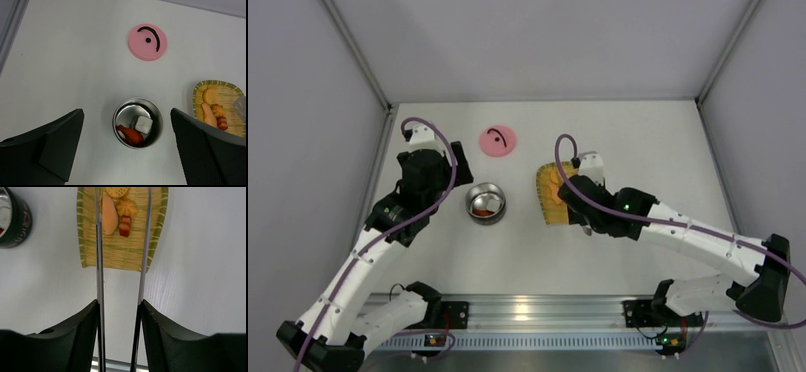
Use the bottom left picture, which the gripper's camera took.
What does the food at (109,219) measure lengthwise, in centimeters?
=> about 7.4 centimeters
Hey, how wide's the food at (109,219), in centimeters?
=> about 2.9 centimeters
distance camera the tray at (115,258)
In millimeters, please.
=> about 296 millimeters
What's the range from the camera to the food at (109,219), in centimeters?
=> about 29.2 centimeters
